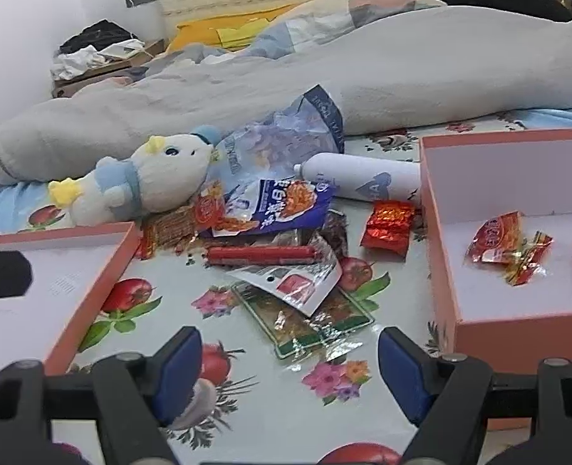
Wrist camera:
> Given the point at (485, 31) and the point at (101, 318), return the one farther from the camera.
point at (485, 31)
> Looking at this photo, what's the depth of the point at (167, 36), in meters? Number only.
2.177
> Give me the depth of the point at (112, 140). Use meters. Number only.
0.830
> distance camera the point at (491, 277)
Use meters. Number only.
0.457
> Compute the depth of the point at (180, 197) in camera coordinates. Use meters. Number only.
0.666
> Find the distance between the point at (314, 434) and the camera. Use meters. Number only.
0.343
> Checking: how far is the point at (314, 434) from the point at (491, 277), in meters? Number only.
0.252
